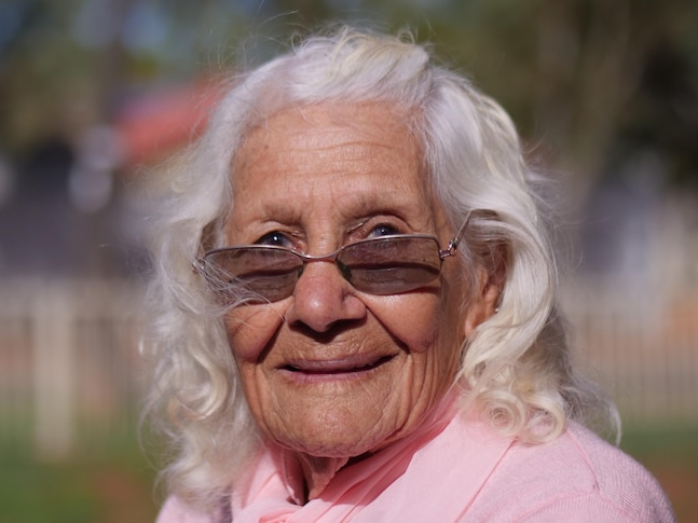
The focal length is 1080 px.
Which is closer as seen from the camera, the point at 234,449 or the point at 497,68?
the point at 234,449

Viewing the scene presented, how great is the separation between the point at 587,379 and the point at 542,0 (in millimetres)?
19521

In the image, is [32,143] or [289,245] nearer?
[289,245]

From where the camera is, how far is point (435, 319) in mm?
2040

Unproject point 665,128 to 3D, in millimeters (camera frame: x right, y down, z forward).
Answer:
(5680, -2384, 19421)

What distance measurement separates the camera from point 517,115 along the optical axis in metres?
21.9

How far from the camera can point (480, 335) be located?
6.91 ft

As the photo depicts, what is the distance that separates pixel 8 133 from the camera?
25146 millimetres

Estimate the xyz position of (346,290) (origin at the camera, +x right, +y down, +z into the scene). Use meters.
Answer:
(0.00, 0.05, 2.00)

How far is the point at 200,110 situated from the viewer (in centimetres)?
268

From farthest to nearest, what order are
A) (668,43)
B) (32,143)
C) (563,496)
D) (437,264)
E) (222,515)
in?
(32,143) > (668,43) > (222,515) > (437,264) > (563,496)

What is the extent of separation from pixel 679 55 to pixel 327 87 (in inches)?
685

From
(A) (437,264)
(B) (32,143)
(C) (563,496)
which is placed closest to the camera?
(C) (563,496)

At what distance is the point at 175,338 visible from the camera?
2.49 meters

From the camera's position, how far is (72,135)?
25760 millimetres

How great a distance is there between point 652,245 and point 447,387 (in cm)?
2847

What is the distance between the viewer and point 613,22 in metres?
20.7

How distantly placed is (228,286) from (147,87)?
94.4 feet

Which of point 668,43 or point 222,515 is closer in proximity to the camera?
point 222,515

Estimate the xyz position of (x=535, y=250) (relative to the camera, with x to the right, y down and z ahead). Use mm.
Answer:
(364, -21, 2112)

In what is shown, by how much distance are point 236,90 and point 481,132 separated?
522 millimetres

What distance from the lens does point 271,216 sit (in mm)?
2103

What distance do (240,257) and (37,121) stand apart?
24.0 meters
